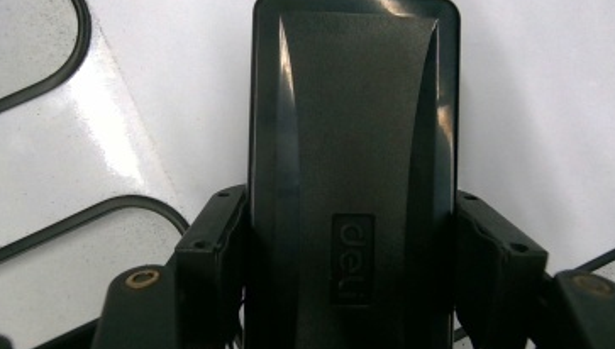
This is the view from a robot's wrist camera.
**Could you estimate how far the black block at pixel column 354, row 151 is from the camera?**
7.6 centimeters

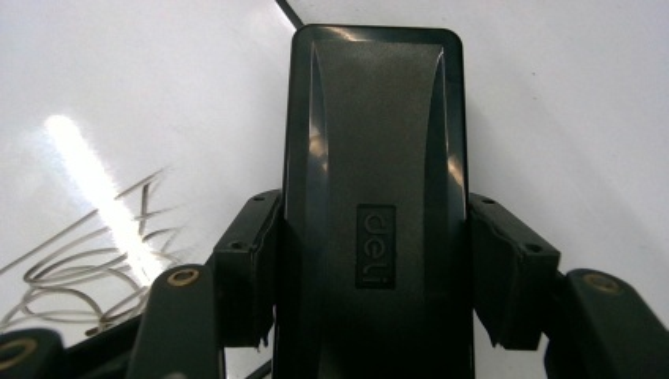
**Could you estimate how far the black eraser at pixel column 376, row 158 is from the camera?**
8.0 centimeters

